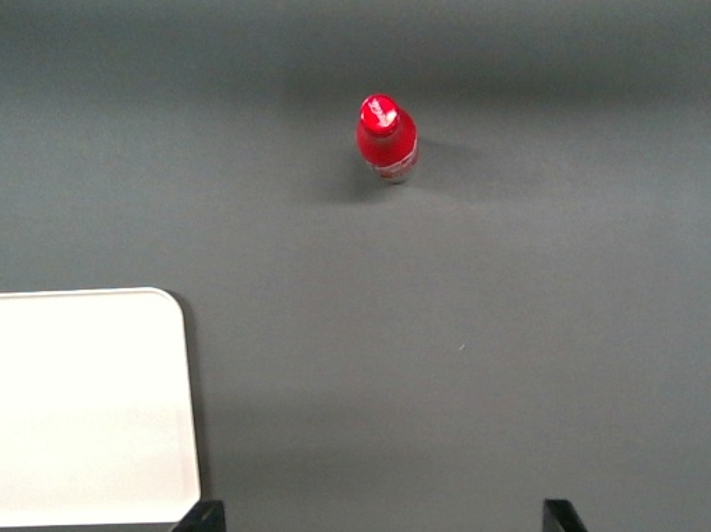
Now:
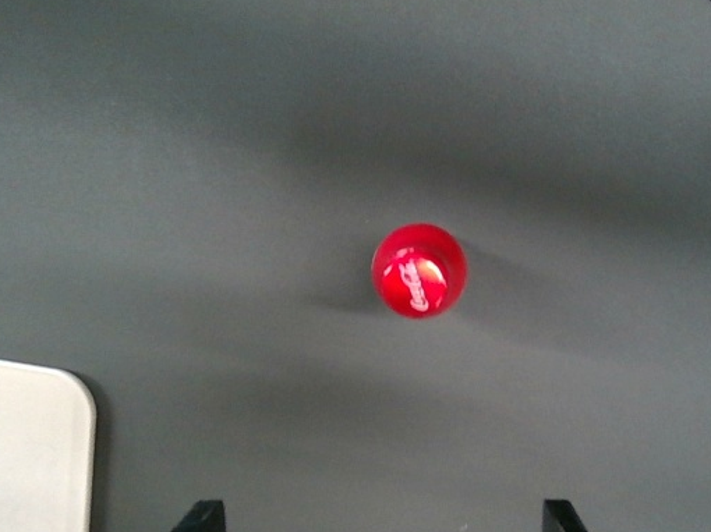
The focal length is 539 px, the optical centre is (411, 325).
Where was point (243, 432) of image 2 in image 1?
[290, 307]
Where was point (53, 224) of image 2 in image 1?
[133, 186]
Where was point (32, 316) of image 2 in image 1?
[129, 254]
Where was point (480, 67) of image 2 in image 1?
[403, 17]
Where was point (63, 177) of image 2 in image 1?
[135, 151]
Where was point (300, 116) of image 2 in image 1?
[289, 75]
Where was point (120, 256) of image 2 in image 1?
[183, 198]
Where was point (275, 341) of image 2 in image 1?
[301, 236]
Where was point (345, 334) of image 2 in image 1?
[348, 221]
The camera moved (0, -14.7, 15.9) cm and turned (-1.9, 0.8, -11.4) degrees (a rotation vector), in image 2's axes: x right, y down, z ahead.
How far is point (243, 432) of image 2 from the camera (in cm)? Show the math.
In image 1: (290, 307)
Lens distortion: small
Without the rotation = (290, 307) rotated by (1.9, -0.8, 11.4) degrees = (290, 265)
Parallax in y = 265 - 432 = -167 px
Pixels from centre = 265 - 325 = -60 px
Depth = (focal length * move down - pixels from centre * move ahead) / parallax = (539 * (-14.7) - (-60) * 15.9) / (-167) = (-7923.3 - (-954)) / (-167) = -6969.3 / (-167) = 41.7 cm
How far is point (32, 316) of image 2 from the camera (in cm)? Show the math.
In image 1: (129, 254)
Lens distortion: small
Without the rotation = (129, 254) rotated by (1.9, -0.8, 11.4) degrees = (139, 179)
Parallax in y = 179 - 316 = -137 px
Pixels from centre = 179 - 325 = -146 px
Depth = (focal length * move down - pixels from centre * move ahead) / parallax = (539 * (-14.7) - (-146) * 15.9) / (-137) = (-7923.3 - (-2321.4)) / (-137) = -5601.9 / (-137) = 40.9 cm
